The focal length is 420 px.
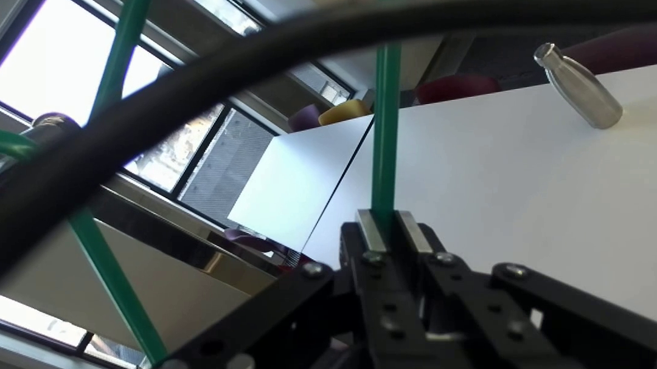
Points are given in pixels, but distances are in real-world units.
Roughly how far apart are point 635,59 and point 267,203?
1982 millimetres

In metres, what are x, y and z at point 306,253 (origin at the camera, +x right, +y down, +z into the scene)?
(-0.096, 0.301, 1.819)

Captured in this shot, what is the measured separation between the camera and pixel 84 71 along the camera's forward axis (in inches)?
113.00

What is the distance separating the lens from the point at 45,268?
113.53 inches

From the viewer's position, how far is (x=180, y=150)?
330.2 cm

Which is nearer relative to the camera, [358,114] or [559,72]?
[559,72]

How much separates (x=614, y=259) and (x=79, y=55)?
3.245 meters

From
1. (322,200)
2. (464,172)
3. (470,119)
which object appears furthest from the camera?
(322,200)

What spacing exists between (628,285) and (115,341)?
3.451 metres

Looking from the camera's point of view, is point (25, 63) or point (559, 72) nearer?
point (559, 72)

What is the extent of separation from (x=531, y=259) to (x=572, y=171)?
0.746 feet

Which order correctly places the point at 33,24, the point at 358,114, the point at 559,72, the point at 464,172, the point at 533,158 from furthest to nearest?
the point at 33,24
the point at 358,114
the point at 464,172
the point at 533,158
the point at 559,72

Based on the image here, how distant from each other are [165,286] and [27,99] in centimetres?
163.9

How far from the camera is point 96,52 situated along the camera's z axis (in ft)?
9.474

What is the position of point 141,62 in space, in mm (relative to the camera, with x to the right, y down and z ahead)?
(-1373, -893, 2980)

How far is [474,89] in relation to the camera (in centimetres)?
160.2

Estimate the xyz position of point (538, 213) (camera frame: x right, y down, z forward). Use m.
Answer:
(0.486, 0.067, 1.001)

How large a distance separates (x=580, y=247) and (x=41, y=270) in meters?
3.300

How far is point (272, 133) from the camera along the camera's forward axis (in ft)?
11.275

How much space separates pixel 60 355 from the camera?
3.491 metres

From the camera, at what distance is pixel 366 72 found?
3095 millimetres

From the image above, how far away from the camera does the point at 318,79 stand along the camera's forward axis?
3.346 metres

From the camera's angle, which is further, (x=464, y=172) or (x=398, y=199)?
(x=398, y=199)
